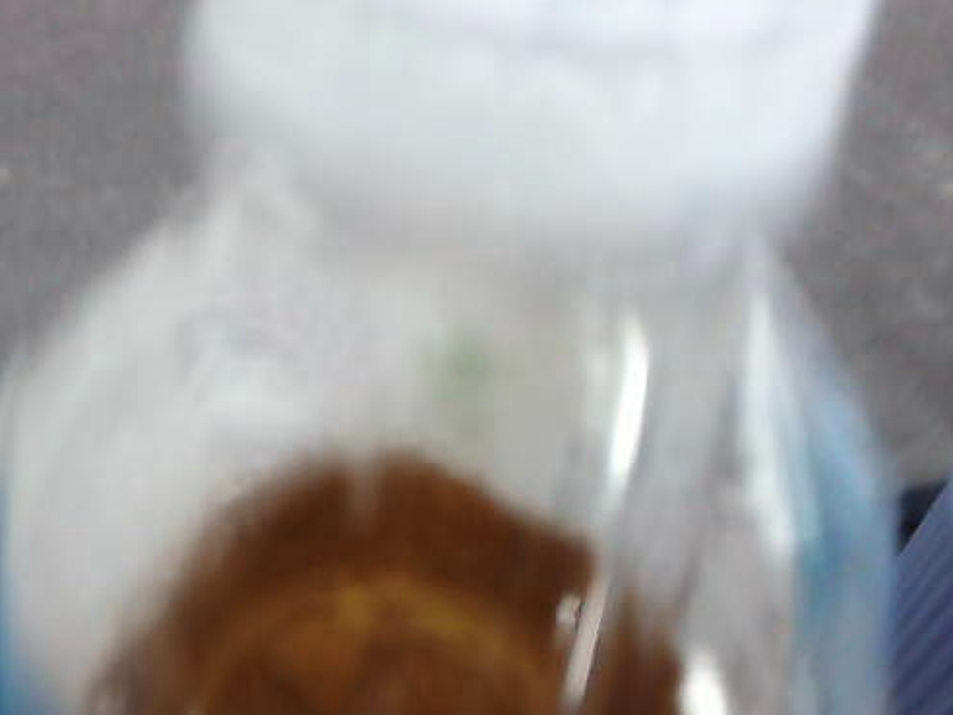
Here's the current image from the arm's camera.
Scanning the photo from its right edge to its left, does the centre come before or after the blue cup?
After.
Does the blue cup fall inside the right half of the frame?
Yes.
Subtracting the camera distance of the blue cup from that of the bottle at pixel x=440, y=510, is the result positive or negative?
Positive.
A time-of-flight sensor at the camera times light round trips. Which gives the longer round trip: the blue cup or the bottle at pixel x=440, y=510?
The bottle.
